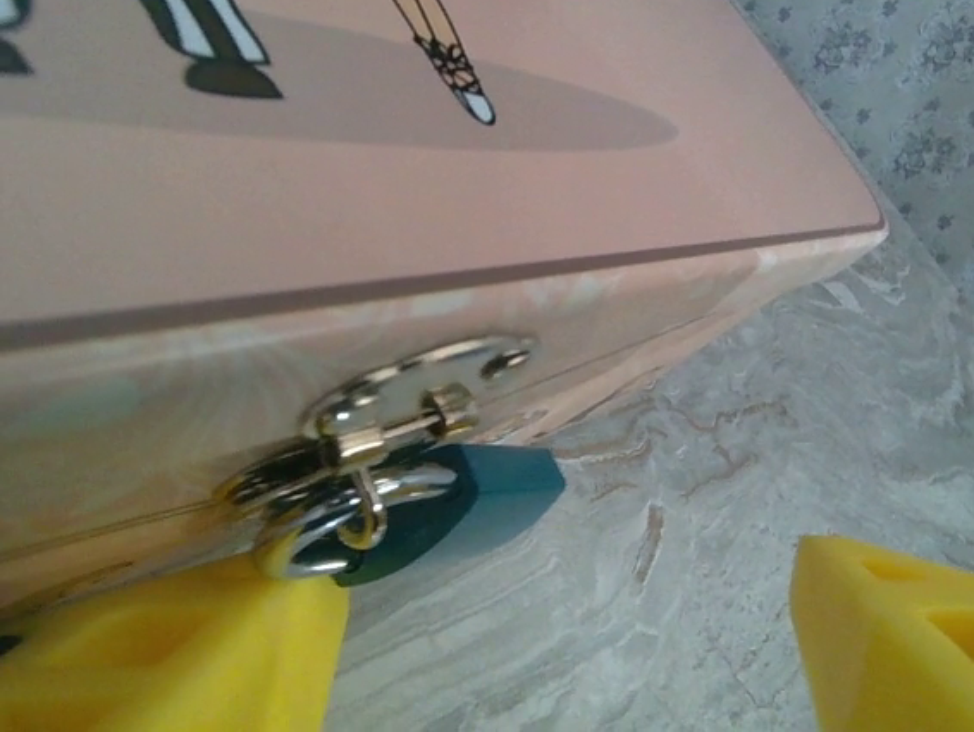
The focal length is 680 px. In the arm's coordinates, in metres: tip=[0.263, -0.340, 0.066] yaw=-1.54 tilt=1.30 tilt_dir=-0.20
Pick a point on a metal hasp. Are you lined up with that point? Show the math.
Metal hasp: pixel (357, 464)
Spot straight below the gripper: (384, 654)
Gap right in the image ≈ -0.037 m
Gap up in the image ≈ -0.005 m (measured in the arm's xy plane; from this camera angle, the point appears above the landing spot)
Image right, in the arm's axes = (cos(yaw), sin(yaw)) = (cos(-1.54), sin(-1.54)) = (0.031, -1.000)
Image up, in the arm's axes = (-sin(yaw), cos(yaw)) = (1.000, 0.031)
Move = gap right · image right + gap up · image up = -0.037 · (0.031, -1.000) + (-0.005) · (1.000, 0.031) = (-0.006, 0.037) m
Goal = tip + move = (0.263, -0.340) + (-0.006, 0.037) = (0.257, -0.303) m
Length of the move = √((-0.006)² + 0.037²) = 0.037 m
Lined up (within 0.02 m)? 0.037 ≥ 0.02, so no
